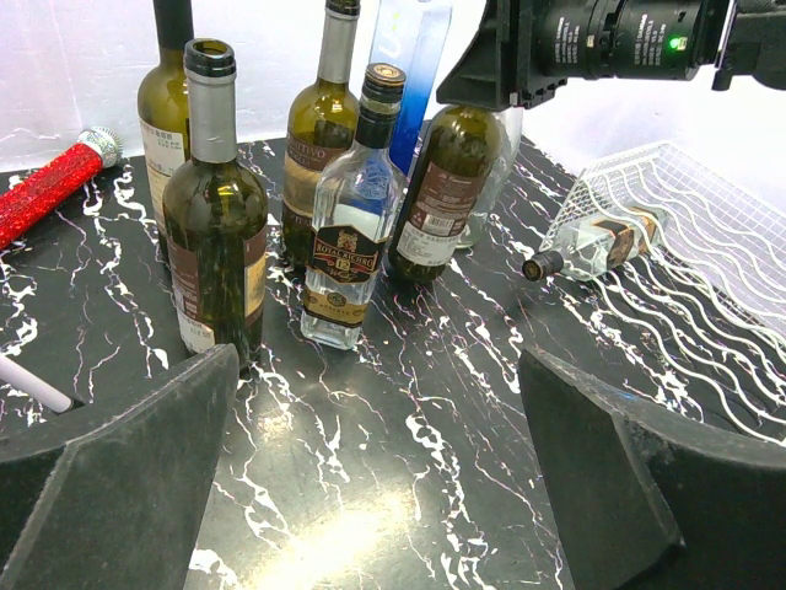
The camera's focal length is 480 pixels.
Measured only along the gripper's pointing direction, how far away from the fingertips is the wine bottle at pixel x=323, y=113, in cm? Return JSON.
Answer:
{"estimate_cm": 32.9}
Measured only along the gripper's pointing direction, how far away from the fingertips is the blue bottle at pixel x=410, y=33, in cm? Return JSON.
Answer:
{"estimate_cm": 43.7}
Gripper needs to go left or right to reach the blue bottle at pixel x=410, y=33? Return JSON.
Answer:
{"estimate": "right"}
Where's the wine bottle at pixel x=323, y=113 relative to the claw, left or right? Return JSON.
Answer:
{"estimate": "left"}
